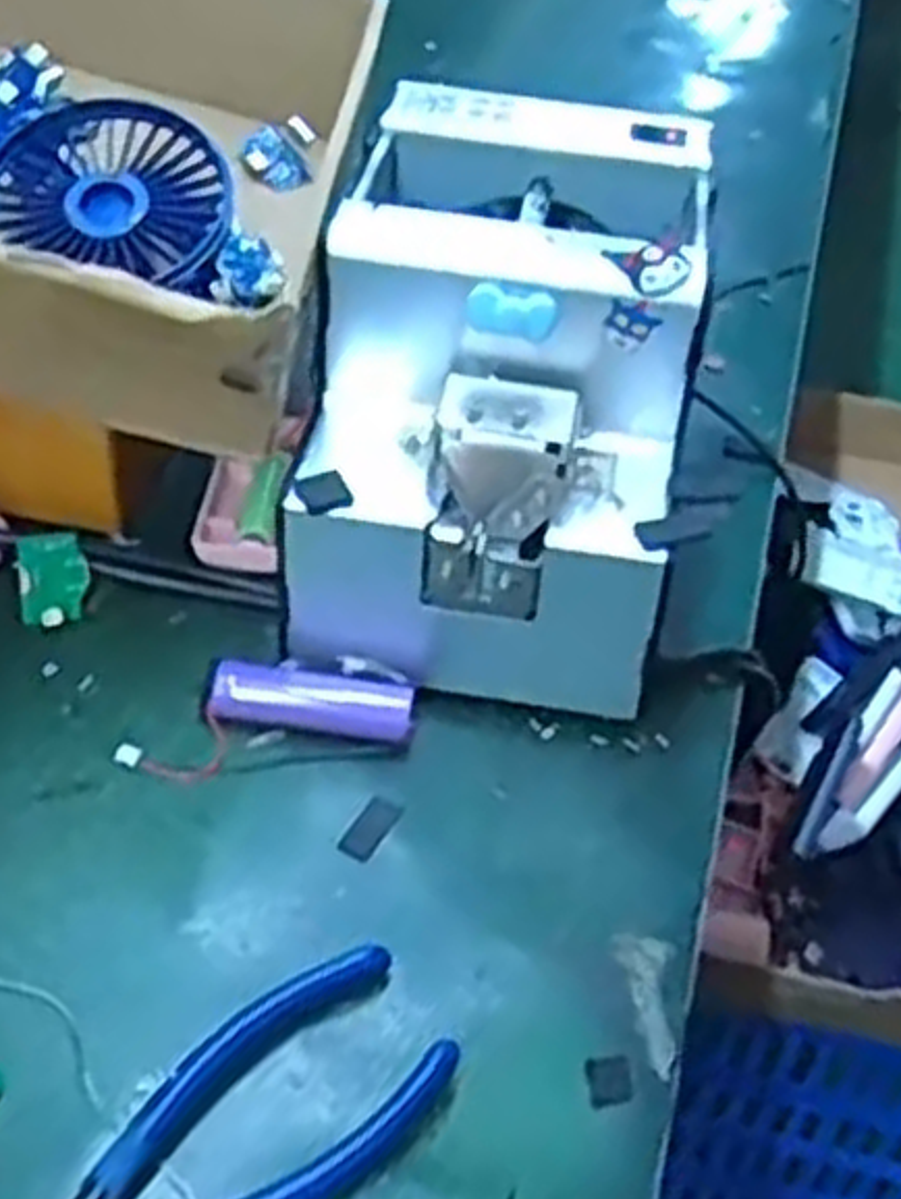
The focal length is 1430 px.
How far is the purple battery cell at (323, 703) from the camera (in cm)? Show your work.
Edge pixels: (207, 689), (413, 715)
Real size: about 7.1 cm
Size in the image = sqrt((413 - 207)^2 + (715 - 689)^2) = 208 px
Distance from the camera = focal length * real size / size in the image = 1430 * 7.1 / 208 = 48.8 cm
